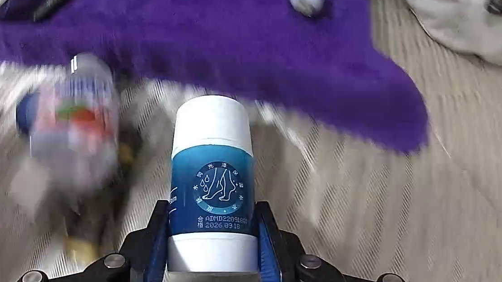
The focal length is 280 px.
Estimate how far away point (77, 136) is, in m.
0.104
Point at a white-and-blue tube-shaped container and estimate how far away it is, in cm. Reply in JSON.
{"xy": [213, 233], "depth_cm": 9.0}
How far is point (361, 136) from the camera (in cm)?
14.1
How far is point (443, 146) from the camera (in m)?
0.136
